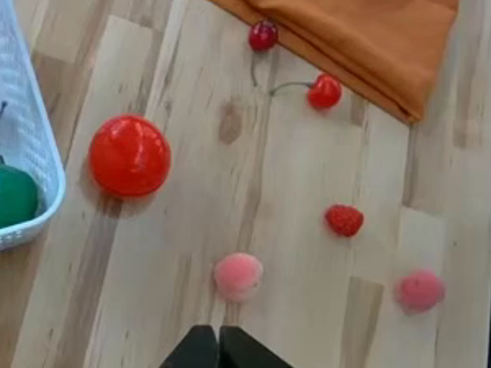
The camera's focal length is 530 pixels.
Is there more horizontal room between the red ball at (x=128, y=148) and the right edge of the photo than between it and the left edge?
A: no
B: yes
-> B
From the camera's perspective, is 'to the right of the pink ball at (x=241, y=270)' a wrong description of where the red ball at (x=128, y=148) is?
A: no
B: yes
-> B
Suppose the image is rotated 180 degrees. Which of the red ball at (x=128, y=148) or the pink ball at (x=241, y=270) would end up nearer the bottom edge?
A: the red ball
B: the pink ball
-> A
